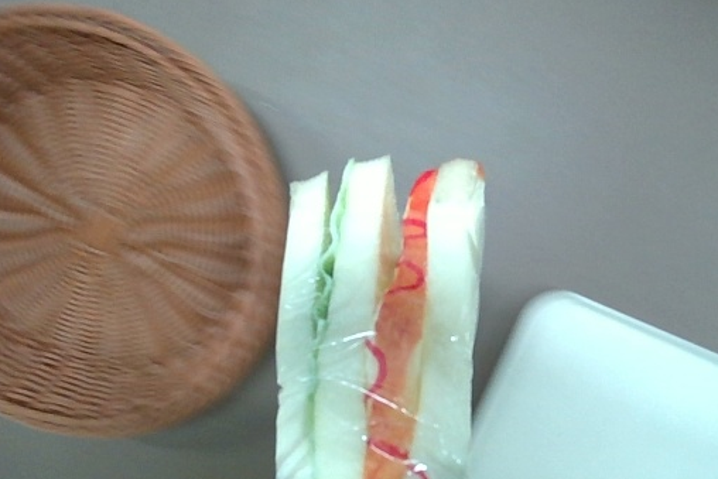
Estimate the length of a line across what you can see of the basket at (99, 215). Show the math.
True span ≈ 28.1 cm
Opposite edges: (125, 19), (125, 434)
Apparent span = 434 - 19 = 415 px
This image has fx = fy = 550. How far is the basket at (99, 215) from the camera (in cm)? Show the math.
Depth = focal length × true span / apparent span = 550 × 28.1 / 415 = 37.2 cm
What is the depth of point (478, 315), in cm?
44.0
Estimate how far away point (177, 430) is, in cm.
45.2
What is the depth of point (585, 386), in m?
0.448
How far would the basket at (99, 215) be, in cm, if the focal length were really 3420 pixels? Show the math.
Depth = focal length × true span / apparent span = 3420 × 28.1 / 415 = 231.6 cm
